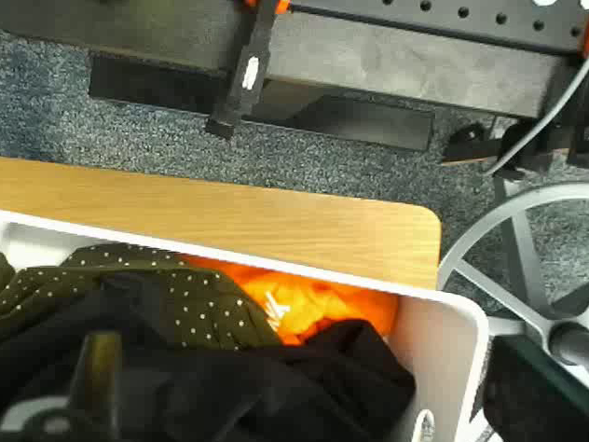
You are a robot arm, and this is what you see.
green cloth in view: true
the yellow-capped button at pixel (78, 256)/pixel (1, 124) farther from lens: not found
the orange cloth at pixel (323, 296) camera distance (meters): 0.583
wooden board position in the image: (212, 195)
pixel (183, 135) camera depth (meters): 1.299
